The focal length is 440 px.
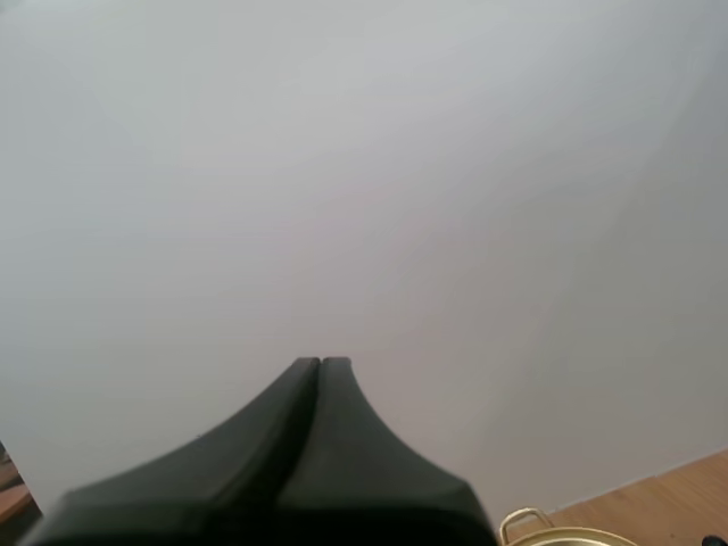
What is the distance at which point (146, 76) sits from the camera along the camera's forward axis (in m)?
0.494

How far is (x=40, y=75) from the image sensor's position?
492 mm

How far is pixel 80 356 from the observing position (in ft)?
1.730

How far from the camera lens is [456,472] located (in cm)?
55.1

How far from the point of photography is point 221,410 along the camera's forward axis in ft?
1.769

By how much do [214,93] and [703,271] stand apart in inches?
24.03

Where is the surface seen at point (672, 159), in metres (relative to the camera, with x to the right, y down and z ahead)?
(0.352, -0.132, 0.513)

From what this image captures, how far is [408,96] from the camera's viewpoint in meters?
0.501

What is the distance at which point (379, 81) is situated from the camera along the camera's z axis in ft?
1.635

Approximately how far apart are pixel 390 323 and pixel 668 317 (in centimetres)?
33.7

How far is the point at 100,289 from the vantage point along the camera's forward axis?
51.9 cm

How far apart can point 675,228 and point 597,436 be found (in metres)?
0.270

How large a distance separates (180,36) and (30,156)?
0.721 ft

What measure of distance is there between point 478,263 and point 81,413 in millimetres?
515

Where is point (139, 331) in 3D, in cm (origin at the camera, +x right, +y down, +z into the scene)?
(-27.8, 7.1, 52.4)

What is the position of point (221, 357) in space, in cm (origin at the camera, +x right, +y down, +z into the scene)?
(-18.1, 10.3, 52.9)

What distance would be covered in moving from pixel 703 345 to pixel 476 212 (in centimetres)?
32.6

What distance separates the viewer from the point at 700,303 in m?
0.529
